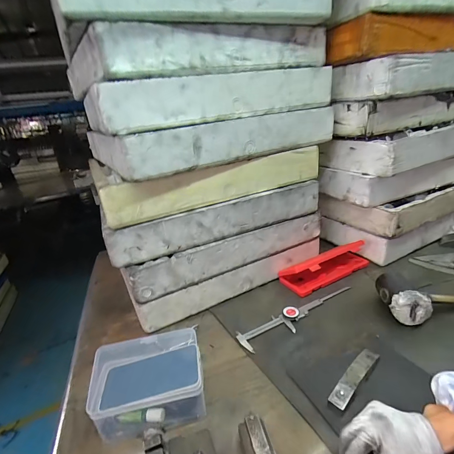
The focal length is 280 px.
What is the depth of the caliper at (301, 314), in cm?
65.7
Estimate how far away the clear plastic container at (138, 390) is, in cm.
48.2
